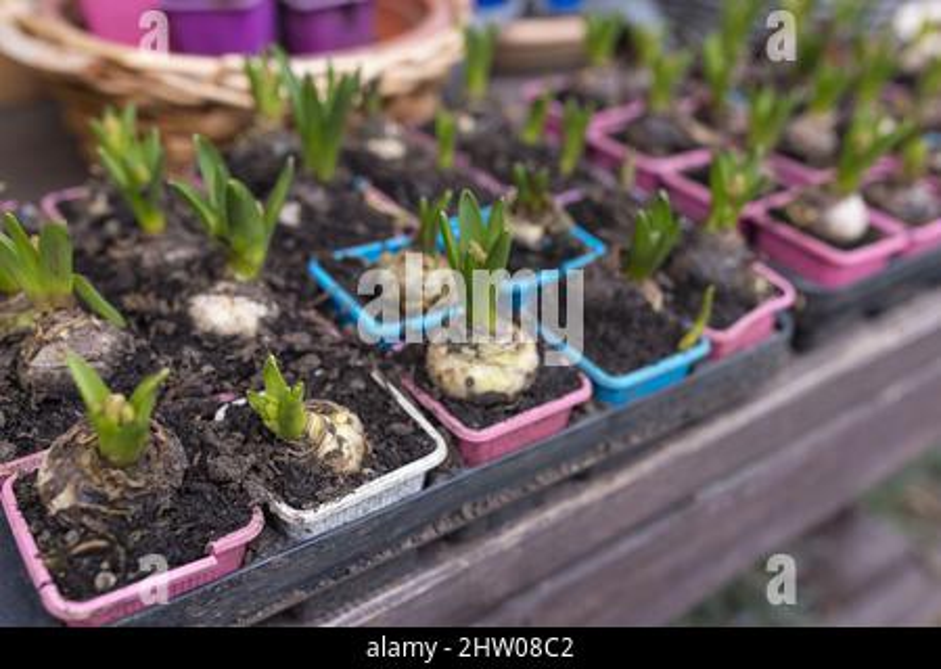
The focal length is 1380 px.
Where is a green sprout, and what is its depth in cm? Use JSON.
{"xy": [235, 212], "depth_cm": 71.0}
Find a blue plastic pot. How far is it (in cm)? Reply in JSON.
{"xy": [636, 377], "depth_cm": 73.7}
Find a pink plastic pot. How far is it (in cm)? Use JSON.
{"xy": [505, 429], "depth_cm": 69.0}
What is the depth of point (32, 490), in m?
0.625
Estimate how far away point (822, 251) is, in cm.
85.7
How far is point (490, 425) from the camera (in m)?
0.695
